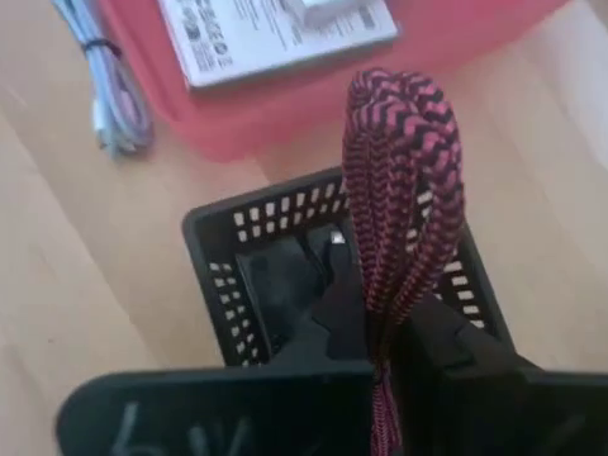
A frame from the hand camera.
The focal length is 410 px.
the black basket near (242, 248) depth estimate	7.8 inches
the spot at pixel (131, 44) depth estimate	8.2 inches
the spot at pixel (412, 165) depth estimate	2.5 inches
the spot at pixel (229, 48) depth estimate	8.2 inches
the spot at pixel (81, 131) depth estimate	8.2 inches
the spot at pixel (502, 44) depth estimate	9.9 inches
